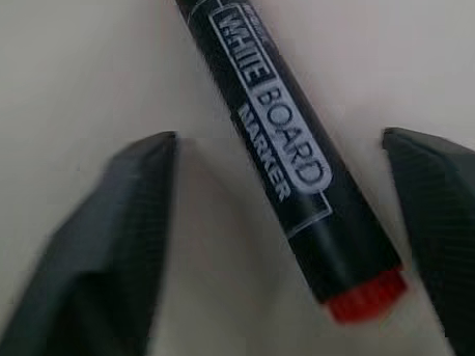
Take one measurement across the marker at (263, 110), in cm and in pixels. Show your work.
True size ≈ 1.7 cm
Endpoints: (235, 126), (301, 89)
Size in pixels = √((301 - 235)² + (126 - 89)²) = 76 px
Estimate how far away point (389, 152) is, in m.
0.095
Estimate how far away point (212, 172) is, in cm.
10.3
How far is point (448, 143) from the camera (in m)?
0.083
